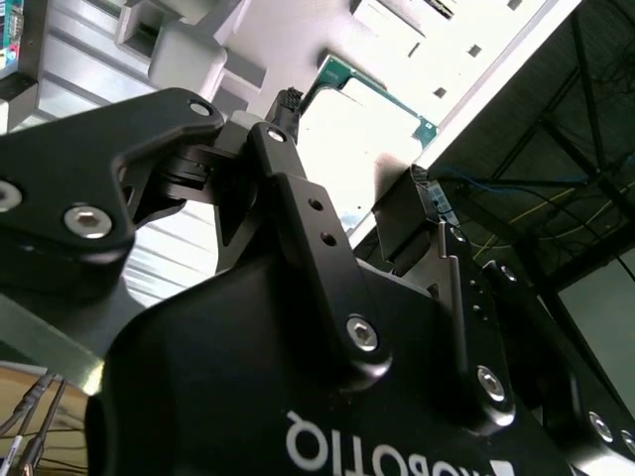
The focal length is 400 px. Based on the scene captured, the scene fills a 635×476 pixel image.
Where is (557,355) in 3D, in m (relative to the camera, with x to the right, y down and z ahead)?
(0.063, 0.031, 0.102)

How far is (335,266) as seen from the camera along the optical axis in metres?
0.08

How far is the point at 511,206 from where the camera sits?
1.43m

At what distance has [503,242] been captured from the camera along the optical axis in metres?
1.55

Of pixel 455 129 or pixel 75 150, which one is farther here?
pixel 455 129

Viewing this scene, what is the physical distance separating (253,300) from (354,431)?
28 millimetres

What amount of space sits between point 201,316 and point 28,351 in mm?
28

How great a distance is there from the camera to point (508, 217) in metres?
1.47

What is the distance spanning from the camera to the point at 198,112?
0.10 m

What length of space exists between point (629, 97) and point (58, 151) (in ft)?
4.98

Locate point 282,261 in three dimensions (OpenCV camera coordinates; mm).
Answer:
(-7, 5, 84)

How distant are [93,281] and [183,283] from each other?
1.499 ft

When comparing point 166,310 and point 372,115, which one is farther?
point 372,115

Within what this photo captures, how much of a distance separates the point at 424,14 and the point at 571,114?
1.16m

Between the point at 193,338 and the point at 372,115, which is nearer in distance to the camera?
the point at 193,338

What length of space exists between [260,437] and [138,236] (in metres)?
0.43

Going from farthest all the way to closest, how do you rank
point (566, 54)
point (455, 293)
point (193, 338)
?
point (566, 54) → point (455, 293) → point (193, 338)

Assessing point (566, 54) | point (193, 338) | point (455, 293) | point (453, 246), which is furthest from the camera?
point (566, 54)

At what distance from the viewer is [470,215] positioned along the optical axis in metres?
1.45

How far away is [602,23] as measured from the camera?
3.371 feet

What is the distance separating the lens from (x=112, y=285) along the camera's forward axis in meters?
0.07

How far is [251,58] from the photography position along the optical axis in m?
0.31

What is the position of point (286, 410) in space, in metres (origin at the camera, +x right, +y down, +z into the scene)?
(-0.005, 0.027, 0.061)
